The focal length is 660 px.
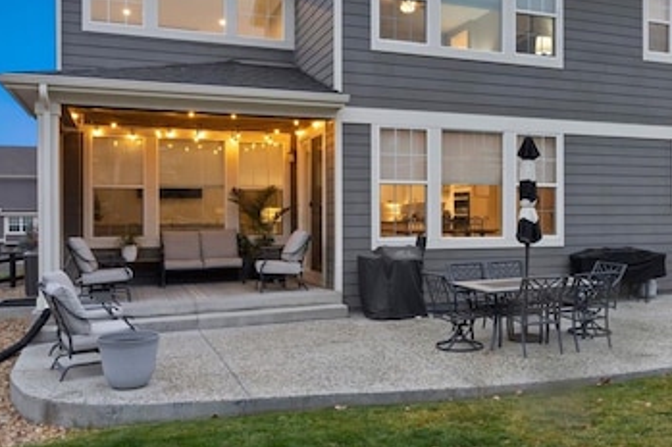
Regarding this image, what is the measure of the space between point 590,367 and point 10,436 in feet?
16.7

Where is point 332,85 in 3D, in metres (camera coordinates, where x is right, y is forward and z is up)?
(-0.03, 10.17, 2.08)

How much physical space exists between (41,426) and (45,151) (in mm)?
4430

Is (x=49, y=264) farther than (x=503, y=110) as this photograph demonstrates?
No

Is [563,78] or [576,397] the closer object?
[576,397]

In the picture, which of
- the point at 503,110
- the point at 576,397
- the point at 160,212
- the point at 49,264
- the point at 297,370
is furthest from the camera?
the point at 160,212

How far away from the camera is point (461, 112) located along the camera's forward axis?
1053 centimetres

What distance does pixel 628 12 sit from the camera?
11.4 meters

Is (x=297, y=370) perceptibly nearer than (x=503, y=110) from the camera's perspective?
Yes

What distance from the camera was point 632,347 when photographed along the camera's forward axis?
23.4 ft

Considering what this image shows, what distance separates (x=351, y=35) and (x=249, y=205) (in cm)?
385

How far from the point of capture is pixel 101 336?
6.25 m

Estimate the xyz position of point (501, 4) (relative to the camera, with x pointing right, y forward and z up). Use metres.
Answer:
(2.74, 10.71, 3.61)

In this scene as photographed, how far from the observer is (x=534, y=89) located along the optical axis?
10.9m

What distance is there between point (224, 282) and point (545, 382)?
23.9 ft

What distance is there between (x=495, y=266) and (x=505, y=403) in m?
3.56

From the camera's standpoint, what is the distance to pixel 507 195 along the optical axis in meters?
10.8

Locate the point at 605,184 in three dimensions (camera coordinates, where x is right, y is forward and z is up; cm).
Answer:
(478, 1125, 70)

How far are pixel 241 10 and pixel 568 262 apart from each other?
741 centimetres

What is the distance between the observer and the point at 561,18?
11.0 metres

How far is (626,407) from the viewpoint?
16.9ft

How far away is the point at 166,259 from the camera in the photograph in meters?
11.5

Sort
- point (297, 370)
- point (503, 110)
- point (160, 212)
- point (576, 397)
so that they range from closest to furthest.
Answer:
point (576, 397) → point (297, 370) → point (503, 110) → point (160, 212)
